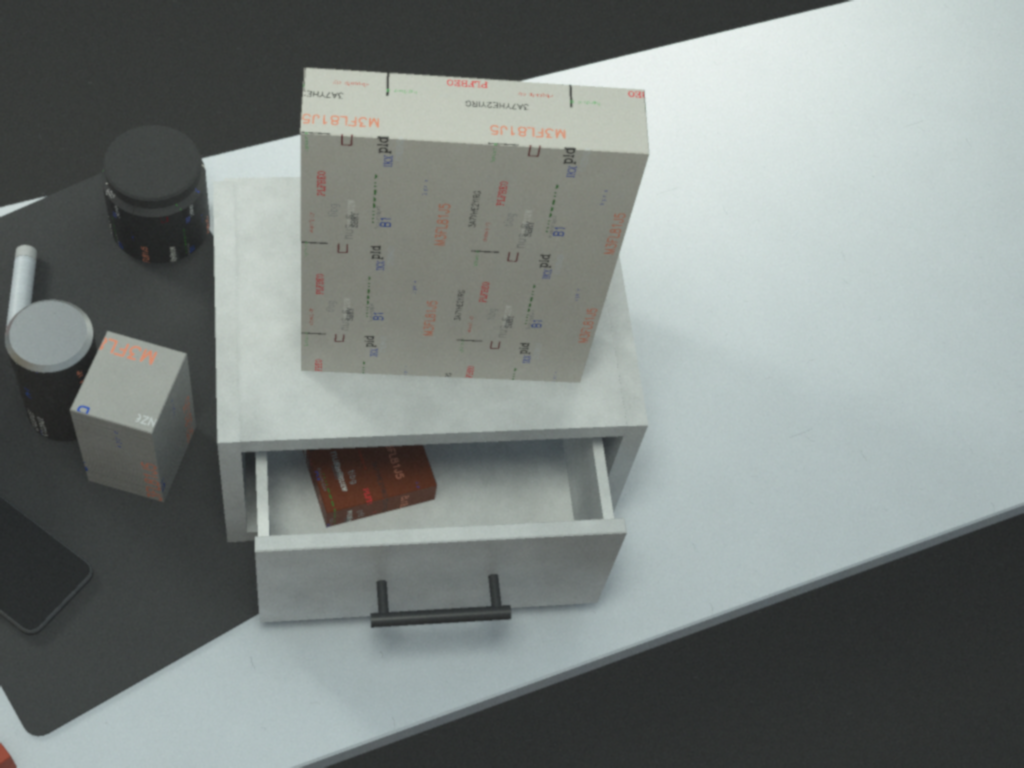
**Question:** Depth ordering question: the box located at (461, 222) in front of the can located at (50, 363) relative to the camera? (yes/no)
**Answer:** yes

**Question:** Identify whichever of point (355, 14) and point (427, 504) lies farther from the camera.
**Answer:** point (355, 14)

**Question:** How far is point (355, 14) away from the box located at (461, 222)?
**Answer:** 162.6 cm

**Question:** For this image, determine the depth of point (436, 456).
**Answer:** 130.5 cm

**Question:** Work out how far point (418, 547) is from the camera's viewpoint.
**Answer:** 112.3 cm

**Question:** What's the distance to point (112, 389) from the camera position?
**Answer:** 118.8 cm

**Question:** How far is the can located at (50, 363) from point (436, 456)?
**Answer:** 31.9 cm

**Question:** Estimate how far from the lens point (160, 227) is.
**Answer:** 133.9 cm

